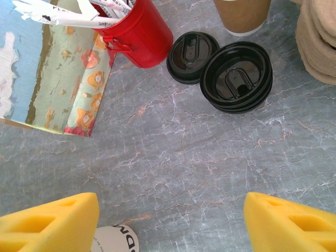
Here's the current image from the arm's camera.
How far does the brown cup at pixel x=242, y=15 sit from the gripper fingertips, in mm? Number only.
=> 261
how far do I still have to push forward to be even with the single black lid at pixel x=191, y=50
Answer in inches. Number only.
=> 10.8
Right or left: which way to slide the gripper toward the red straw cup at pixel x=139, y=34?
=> left
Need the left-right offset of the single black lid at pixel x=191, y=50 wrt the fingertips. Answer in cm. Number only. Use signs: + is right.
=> 3.4
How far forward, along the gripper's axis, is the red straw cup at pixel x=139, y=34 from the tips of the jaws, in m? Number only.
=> 0.248
